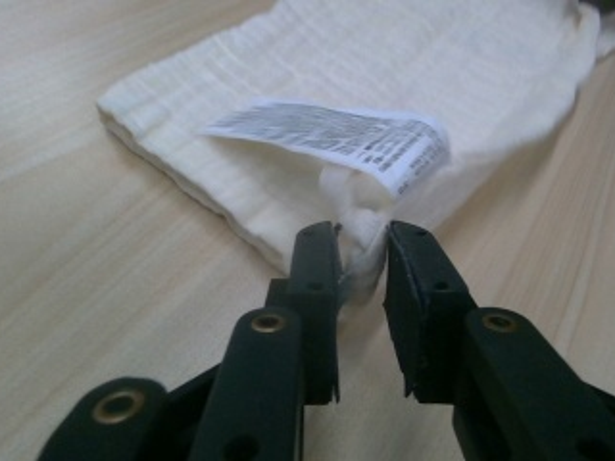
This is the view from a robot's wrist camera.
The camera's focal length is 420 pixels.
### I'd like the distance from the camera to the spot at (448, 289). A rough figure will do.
The spot at (448, 289) sits about 7 centimeters away.

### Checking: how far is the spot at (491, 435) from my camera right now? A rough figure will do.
Looks like 6 centimeters.

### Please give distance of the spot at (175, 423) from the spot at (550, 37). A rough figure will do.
They're about 28 centimeters apart.

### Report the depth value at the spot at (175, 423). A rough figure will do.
It's roughly 6 centimeters from the lens.

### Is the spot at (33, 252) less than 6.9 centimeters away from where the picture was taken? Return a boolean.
false

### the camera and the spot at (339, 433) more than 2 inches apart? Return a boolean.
true

